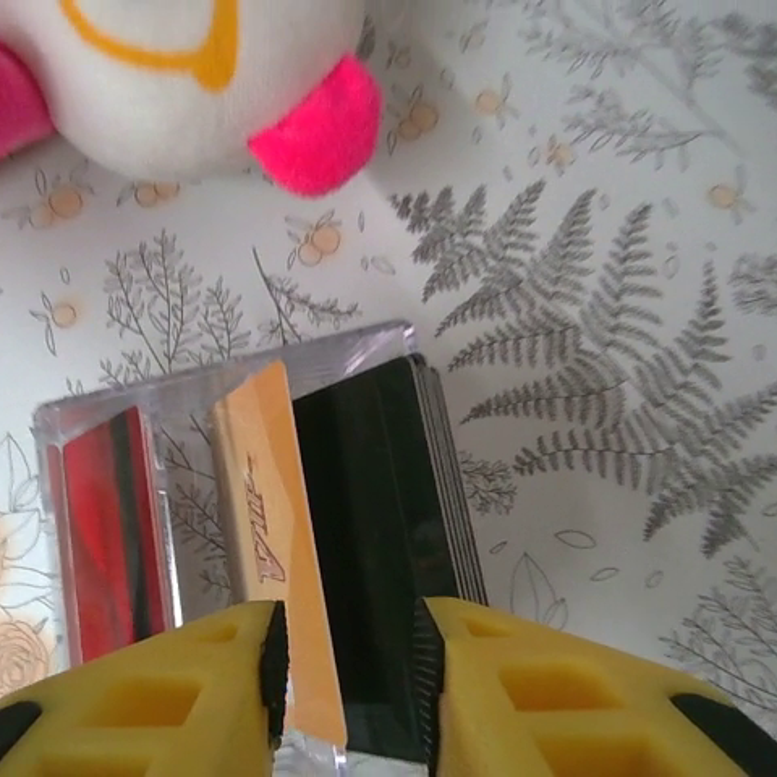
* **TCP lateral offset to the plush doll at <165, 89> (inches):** left by 1.8
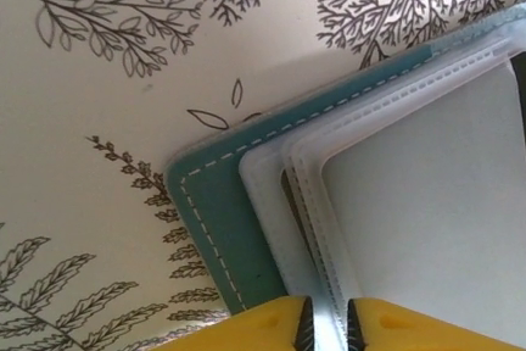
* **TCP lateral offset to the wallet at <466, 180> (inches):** right by 1.2
